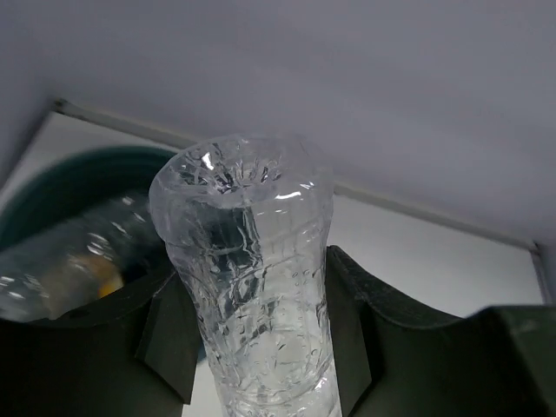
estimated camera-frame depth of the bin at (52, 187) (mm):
318
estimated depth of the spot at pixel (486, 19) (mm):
419
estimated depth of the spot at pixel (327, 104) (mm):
564
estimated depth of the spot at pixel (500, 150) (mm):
611
